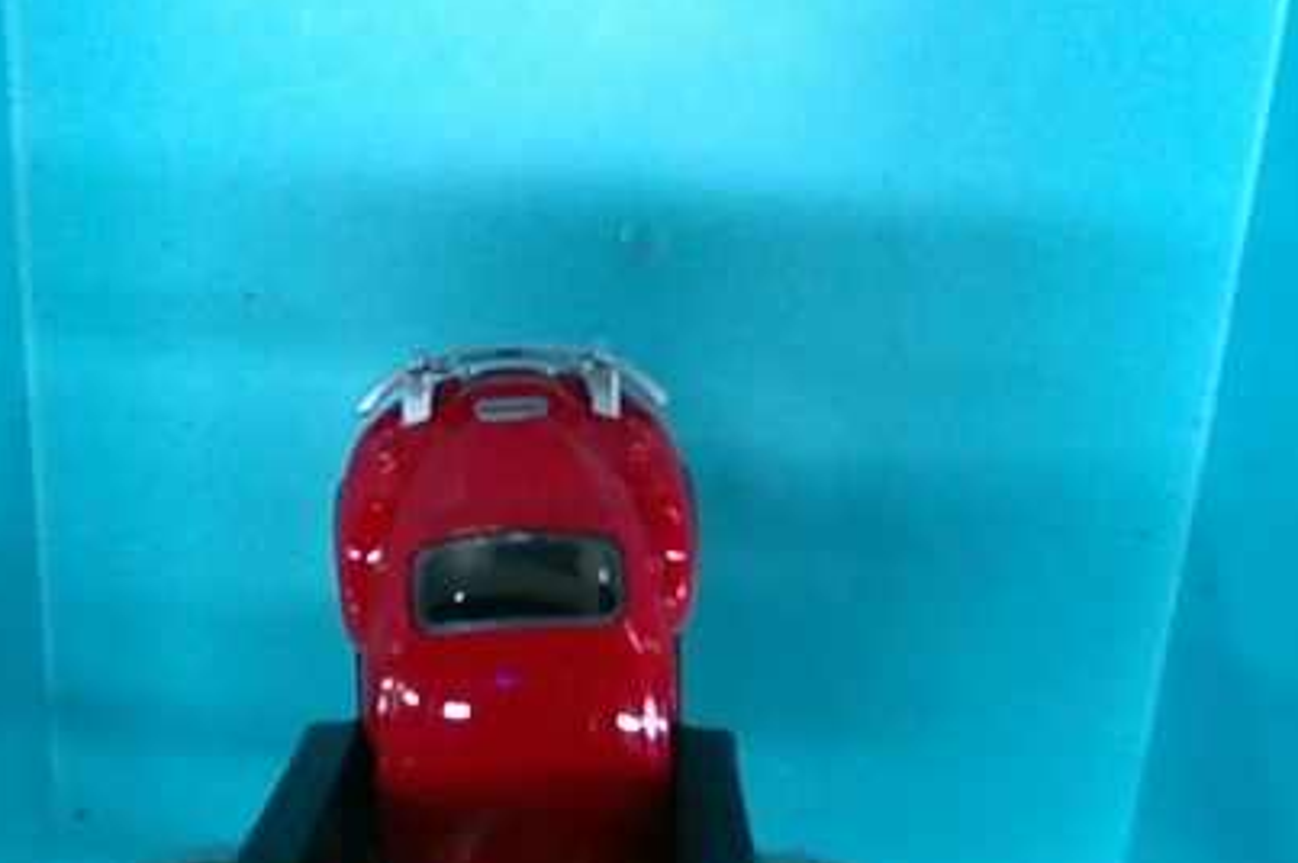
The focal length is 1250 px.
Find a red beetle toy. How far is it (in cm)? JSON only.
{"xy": [516, 545], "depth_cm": 14.1}
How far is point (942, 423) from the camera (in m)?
0.236
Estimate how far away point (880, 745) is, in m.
0.253
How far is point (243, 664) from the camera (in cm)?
24.4
